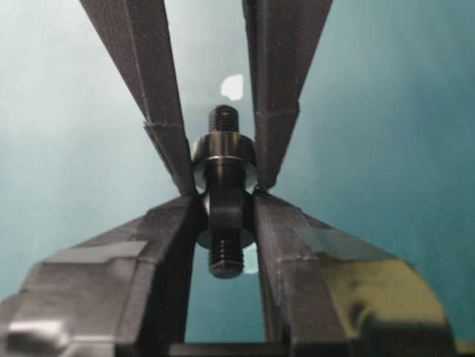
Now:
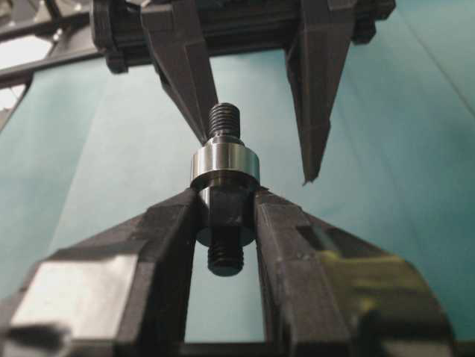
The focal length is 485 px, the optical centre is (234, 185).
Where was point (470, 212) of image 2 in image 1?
[445, 99]
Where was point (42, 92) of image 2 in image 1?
out of view
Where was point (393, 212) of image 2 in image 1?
[356, 92]
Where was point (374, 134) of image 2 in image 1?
out of view
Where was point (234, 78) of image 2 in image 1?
out of view
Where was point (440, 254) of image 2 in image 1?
[405, 151]
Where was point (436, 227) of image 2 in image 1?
[404, 116]
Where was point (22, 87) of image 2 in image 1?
out of view
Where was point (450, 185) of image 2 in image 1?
[426, 62]
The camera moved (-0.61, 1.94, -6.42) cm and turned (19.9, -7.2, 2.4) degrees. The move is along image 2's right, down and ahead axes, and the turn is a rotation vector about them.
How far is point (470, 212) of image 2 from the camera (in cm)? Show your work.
Same point in image 1: (445, 99)
Lens distortion: small
Corrected for the turn = (445, 99) rotated by (-19.9, 7.2, -2.4) degrees = (521, 259)
Shift in x = 521 − 470 = 51 px
Pixels from centre = 521 − 234 = 287 px
Depth = (focal length × move right − pixels from centre × move ahead) / shift = (485 × (-0.61) − 287 × (-6.42)) / 51 = (-295.85 − (-1842.54)) / 51 = 1546.69 / 51 = 30.3 cm
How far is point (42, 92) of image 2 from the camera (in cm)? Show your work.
Same point in image 1: out of view, so can't triangulate
Depth ≈ 59.7 cm
